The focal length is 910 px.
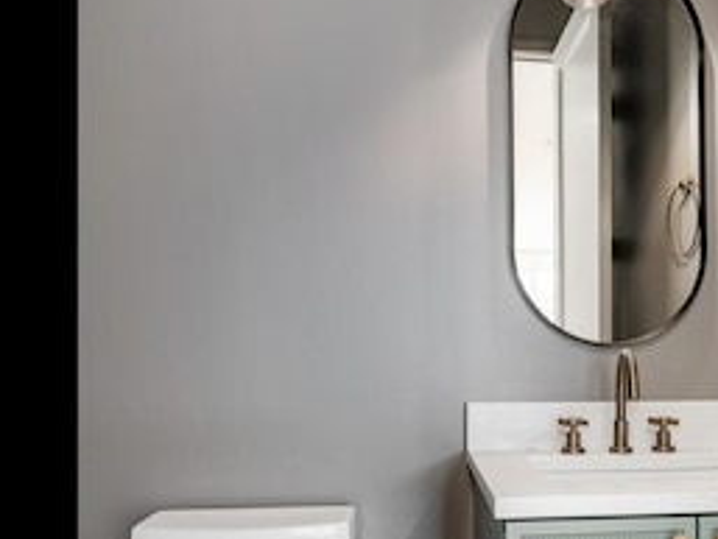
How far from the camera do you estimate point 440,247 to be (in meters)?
1.77

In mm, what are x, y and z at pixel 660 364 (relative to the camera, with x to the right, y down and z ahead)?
(599, 187, 1748)

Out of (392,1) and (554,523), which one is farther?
(392,1)

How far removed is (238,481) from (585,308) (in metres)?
0.74

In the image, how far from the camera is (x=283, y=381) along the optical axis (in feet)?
5.77

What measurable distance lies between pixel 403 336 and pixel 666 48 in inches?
31.0

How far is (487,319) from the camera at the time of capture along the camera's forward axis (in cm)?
176

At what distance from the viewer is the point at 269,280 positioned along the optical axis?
1.78 meters

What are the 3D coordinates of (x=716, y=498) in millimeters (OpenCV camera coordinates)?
(484, 312, 1165)

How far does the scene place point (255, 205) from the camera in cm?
179

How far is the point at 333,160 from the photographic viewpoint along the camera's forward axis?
5.89 feet

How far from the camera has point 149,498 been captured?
175 centimetres

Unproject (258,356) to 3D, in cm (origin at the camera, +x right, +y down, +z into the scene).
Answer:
(-19, 16, 177)

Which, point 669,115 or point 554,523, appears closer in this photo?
point 554,523

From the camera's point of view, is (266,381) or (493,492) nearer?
(493,492)

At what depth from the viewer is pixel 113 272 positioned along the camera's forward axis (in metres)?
1.79

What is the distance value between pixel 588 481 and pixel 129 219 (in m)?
0.97

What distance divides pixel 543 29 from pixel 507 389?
714 millimetres

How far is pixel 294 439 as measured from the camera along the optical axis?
68.5 inches

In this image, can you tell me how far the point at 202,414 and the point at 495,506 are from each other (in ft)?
2.45

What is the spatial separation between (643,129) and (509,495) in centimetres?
93
